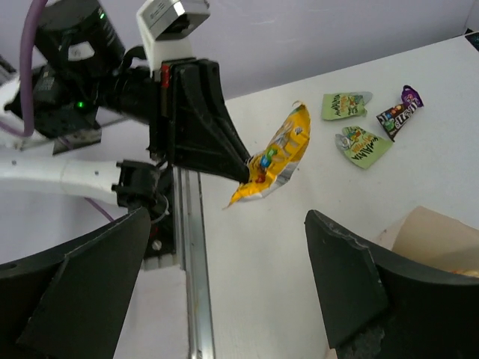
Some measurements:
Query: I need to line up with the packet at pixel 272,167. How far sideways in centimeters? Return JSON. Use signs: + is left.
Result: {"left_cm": -3.3}
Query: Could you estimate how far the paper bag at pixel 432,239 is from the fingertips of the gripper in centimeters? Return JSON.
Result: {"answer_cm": 21.1}
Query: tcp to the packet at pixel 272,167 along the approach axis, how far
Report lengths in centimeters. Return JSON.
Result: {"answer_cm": 8.8}
